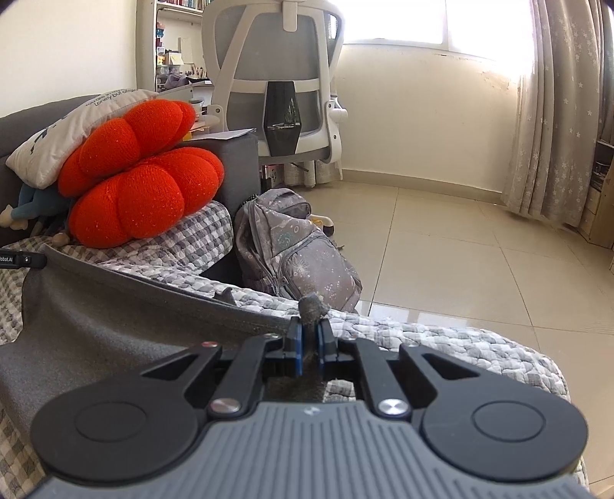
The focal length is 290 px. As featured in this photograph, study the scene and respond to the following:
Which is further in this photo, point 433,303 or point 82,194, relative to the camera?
point 433,303

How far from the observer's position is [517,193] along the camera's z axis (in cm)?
145.0

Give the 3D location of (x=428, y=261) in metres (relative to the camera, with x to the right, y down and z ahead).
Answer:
(0.506, 0.029, 1.138)

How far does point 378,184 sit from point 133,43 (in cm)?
183.1

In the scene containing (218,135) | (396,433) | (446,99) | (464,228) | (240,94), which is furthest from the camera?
(446,99)

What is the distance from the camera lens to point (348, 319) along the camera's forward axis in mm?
293

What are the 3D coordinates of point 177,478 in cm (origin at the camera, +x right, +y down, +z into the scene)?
(-2.2, 3.8, 3.3)

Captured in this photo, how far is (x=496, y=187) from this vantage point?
1.695 metres

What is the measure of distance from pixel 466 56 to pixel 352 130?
40.66 inches

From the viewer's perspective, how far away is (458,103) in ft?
5.072

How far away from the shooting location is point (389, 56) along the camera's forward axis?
1560 mm

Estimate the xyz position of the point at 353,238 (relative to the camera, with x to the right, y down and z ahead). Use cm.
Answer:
(20.6, -7.4, 132.3)

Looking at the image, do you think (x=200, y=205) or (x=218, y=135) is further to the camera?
(x=218, y=135)

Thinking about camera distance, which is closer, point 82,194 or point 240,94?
point 82,194

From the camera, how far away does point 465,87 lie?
4.830ft

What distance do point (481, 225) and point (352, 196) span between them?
0.828 meters

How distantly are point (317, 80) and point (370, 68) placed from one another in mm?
1119

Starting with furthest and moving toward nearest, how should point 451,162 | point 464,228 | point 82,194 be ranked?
point 451,162
point 464,228
point 82,194

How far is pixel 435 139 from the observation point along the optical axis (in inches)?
68.21

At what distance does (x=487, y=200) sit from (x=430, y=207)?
54.1cm

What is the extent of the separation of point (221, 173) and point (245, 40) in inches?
18.72

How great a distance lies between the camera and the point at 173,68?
3.588ft

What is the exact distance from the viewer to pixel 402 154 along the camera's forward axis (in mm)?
1867
